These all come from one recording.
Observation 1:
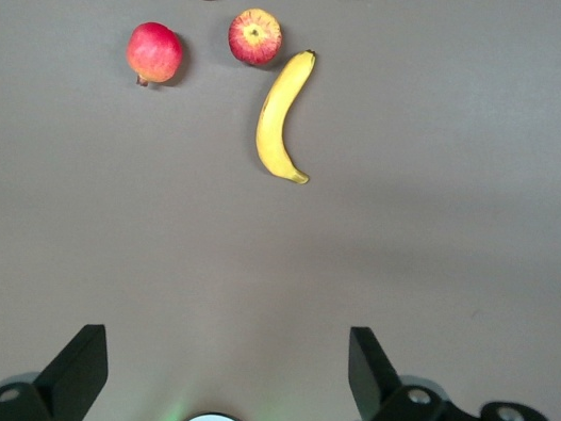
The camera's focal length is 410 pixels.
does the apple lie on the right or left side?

left

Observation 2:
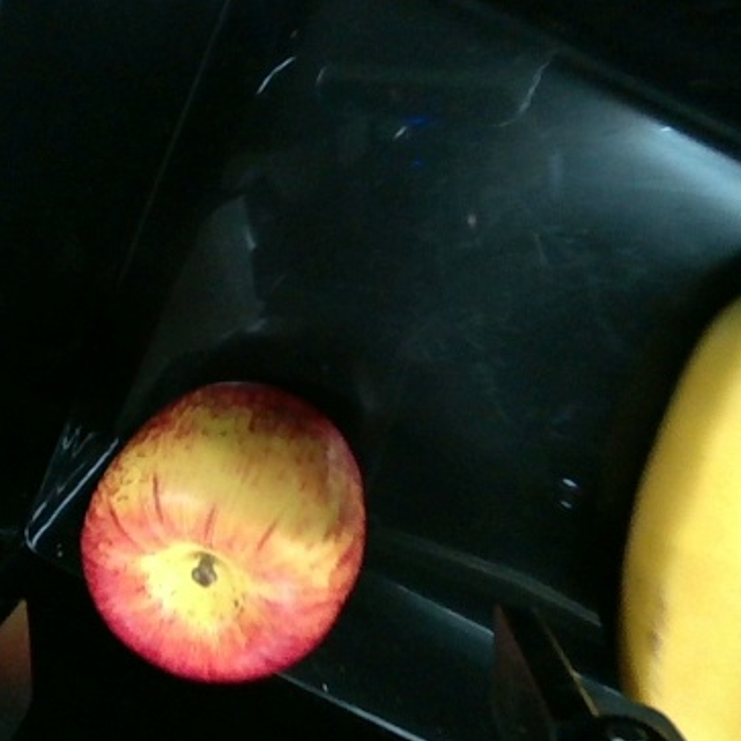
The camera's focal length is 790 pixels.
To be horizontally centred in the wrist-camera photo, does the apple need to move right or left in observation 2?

right

